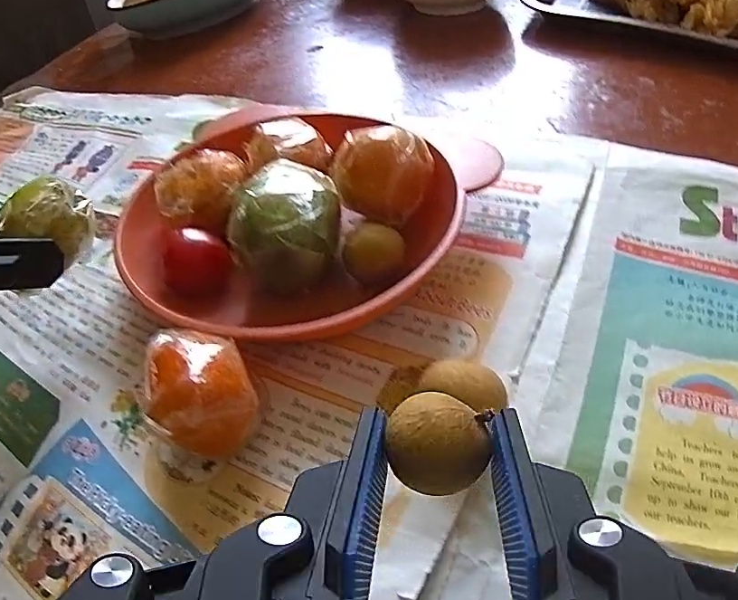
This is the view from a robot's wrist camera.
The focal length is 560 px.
The wrapped orange located at (201, 395) farther than the small brown longan located at (438, 444) by? Report lengths in inches. Format: JSON
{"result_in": 1.9}
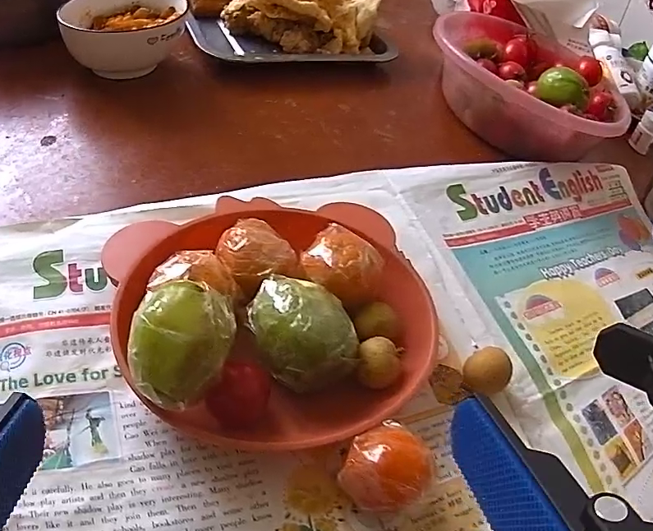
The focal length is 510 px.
The white bowl located at (123, 48) farther than the orange bowl located at (411, 380) by? Report lengths in inches. Format: JSON
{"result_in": 4.6}
